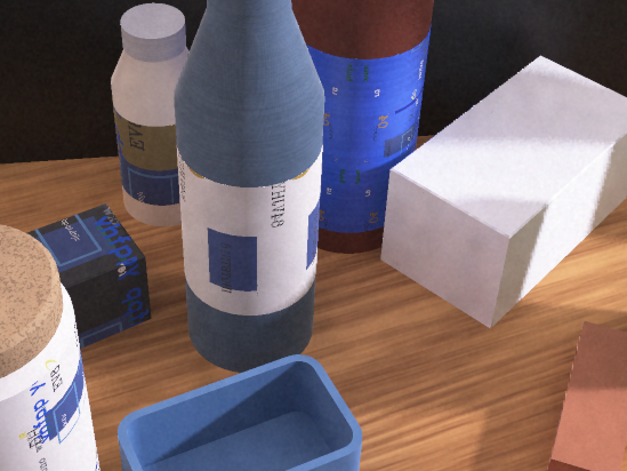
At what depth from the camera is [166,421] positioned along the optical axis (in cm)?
47.4

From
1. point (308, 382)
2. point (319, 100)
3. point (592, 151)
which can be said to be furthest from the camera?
point (592, 151)

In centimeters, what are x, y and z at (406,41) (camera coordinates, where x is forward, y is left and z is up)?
(50.6, -4.1, 8.6)

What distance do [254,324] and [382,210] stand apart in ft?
0.342

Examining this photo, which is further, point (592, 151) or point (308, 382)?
point (592, 151)

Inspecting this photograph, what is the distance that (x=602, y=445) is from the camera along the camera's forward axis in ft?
1.602

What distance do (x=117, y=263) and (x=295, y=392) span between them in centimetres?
9.9

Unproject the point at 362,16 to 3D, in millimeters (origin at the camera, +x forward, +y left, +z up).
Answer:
(490, -21, 94)

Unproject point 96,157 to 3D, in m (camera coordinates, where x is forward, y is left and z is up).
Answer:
(0.636, 0.120, 0.043)

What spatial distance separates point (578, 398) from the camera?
1.660ft

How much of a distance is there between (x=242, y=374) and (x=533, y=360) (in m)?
0.147

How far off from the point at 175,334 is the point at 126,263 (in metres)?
0.048

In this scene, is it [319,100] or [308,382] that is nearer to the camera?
[319,100]

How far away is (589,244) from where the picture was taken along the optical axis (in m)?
0.600

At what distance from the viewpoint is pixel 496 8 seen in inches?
23.84

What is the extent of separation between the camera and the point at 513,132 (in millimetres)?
566

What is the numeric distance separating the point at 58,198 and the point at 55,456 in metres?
0.242

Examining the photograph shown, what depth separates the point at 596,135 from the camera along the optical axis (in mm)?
566

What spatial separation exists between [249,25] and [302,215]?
3.62 inches

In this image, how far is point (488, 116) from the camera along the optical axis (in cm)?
57.4

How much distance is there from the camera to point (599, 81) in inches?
25.63

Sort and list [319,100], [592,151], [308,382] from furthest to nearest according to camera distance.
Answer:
[592,151] > [308,382] > [319,100]
